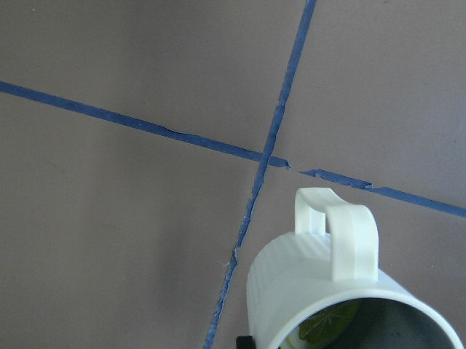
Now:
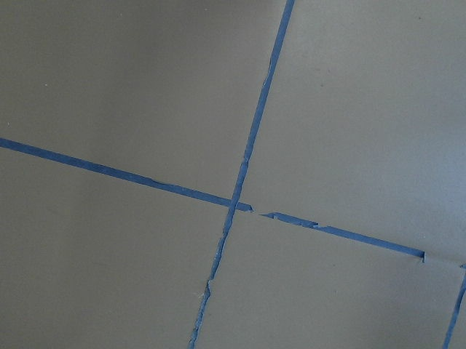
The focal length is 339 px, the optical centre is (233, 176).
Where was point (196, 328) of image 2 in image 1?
[220, 300]
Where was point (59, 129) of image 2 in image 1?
[52, 65]
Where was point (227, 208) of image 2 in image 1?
[257, 163]
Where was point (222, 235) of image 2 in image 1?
[251, 196]
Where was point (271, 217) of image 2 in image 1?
[313, 174]
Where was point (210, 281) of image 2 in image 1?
[236, 249]
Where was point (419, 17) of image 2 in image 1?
out of view
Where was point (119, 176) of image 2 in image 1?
[127, 123]
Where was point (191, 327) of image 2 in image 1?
[215, 299]
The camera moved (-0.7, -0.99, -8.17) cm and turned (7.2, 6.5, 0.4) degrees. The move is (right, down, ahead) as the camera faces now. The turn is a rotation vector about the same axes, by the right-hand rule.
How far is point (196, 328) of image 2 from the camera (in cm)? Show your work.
Same point in image 1: (220, 300)
Lens distortion: small
Corrected for the turn = (220, 300) rotated by (-7.2, -6.5, -0.4) degrees = (180, 353)
Disparity in y = 353 − 328 = 25 px
Pixels from centre = 353 − 176 = 177 px
Depth = (focal length × move down − pixels from centre × move ahead) ÷ disparity = (339 × (-0.99) − 177 × (-8.17)) ÷ 25 = (-335.61 − (-1446.09)) ÷ 25 = 1110.48 ÷ 25 = 44.4 cm
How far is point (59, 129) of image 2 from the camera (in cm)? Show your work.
Same point in image 1: (52, 65)
Lens distortion: small
Corrected for the turn = (52, 65) rotated by (-7.2, -6.5, -0.4) degrees = (6, 106)
Disparity in x = 6 − 59 = -53 px
Pixels from centre = 6 − 233 = -227 px
Depth = (focal length × move right − pixels from centre × move ahead) ÷ disparity = (339 × (-0.7) − (-227) × (-8.17)) ÷ (-53) = (-237.3 − 1854.59) ÷ (-53) = -2091.89 ÷ (-53) = 39.5 cm
